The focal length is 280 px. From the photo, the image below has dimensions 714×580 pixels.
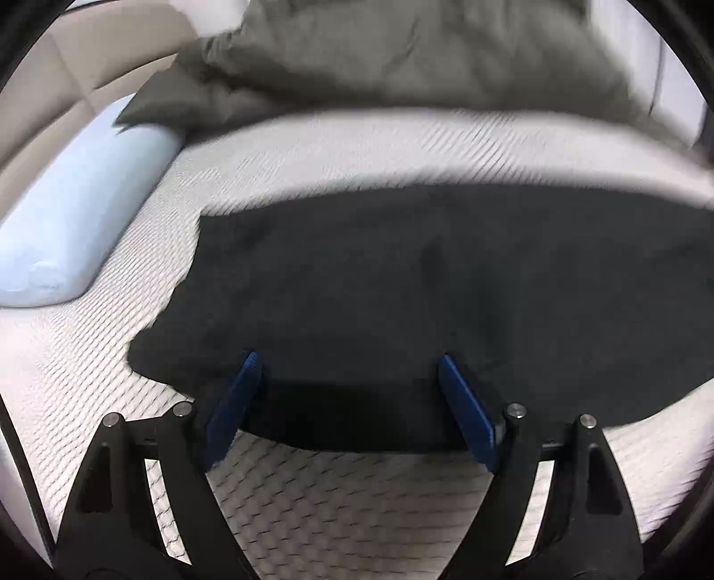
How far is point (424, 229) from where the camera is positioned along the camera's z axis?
0.180 m

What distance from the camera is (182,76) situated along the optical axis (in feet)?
1.115

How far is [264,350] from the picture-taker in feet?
0.473

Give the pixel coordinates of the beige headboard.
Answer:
(89, 58)

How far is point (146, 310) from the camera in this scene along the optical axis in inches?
7.80

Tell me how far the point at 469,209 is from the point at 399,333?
0.116 meters

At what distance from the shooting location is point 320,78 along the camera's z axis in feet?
1.096

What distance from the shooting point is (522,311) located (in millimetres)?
137

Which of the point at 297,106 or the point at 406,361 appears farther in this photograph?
the point at 297,106

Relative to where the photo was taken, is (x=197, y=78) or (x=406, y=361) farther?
(x=197, y=78)

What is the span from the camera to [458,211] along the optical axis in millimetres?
189

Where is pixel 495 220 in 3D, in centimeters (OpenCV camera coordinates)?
(10.9, -4.7, 18.1)

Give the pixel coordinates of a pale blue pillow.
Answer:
[76, 214]

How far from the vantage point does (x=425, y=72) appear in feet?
1.053

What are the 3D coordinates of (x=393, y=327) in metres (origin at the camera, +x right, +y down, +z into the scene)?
(0.024, 0.023, 0.144)

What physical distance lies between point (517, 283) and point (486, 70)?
393 millimetres

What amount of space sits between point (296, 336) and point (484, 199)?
17.6cm

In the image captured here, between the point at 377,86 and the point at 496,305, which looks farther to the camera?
the point at 377,86

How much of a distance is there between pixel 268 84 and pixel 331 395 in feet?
1.472
